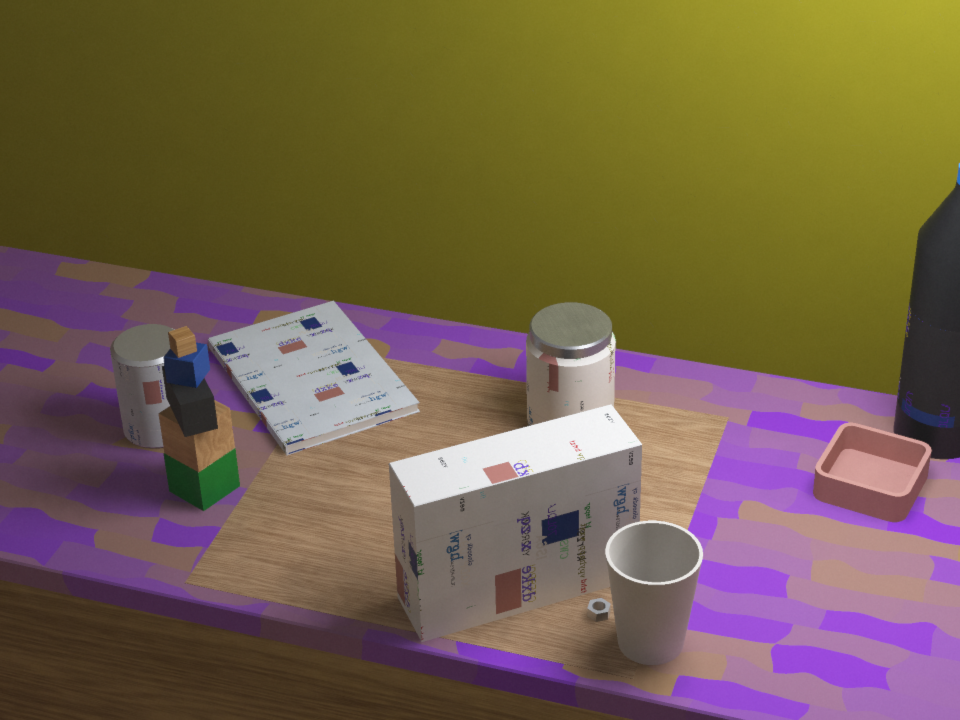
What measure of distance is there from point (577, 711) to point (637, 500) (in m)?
0.877

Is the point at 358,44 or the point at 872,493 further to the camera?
the point at 358,44

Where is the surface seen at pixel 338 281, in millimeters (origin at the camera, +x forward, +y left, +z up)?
(2468, 184, 102)

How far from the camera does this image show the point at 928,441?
1900mm

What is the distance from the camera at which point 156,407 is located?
1.920 metres

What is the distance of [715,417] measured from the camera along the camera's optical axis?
197.3 cm

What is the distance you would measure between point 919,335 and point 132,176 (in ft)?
3.629

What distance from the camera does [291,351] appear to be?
81.43 inches

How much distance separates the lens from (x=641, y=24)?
6.964 ft

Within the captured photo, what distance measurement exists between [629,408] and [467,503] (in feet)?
1.293

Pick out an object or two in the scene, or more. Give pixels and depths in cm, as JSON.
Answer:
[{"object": "nut", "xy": [596, 607], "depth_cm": 173.9}, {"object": "tray", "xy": [872, 472], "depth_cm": 188.9}]

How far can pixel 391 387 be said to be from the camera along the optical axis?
2.009m

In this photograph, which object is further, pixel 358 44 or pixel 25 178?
pixel 25 178

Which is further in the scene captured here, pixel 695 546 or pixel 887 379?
pixel 887 379

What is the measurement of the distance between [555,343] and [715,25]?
1.492 feet

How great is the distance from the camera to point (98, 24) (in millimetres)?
2361

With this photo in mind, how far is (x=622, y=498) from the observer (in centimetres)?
170.8

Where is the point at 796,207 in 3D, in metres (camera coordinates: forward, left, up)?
(2.190, -0.365, 0.176)
